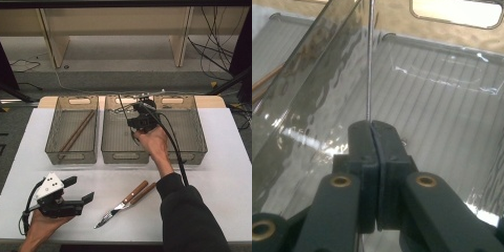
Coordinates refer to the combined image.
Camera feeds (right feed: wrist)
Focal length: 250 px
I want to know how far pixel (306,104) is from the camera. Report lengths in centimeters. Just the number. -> 20.3
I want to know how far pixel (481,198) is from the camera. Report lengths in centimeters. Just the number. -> 21.0
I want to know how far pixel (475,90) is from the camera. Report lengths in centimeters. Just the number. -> 25.6
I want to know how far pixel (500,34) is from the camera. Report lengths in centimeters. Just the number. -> 25.0
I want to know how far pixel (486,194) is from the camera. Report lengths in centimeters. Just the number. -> 20.9
